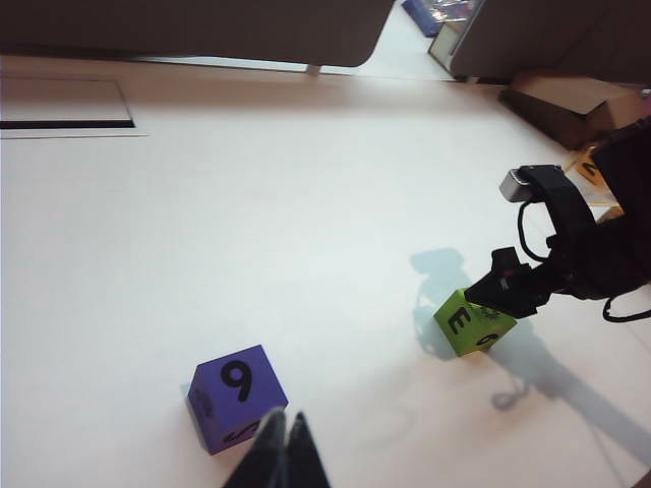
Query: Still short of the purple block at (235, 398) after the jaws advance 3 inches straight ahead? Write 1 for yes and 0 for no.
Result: 1
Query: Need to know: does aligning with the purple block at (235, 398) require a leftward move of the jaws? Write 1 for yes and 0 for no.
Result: 1
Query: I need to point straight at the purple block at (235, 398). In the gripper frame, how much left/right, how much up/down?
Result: 2.4 inches to the left; 6.7 inches down
